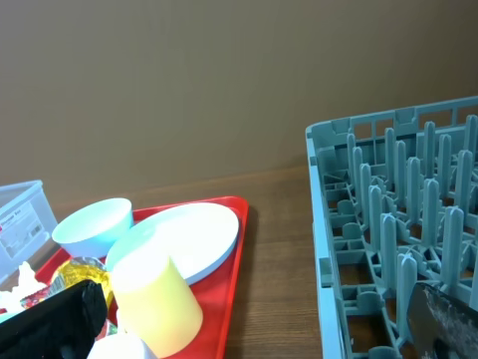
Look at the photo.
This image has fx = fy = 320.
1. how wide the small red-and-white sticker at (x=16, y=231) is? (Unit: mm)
70 mm
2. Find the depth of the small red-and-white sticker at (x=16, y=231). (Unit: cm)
49.6 cm
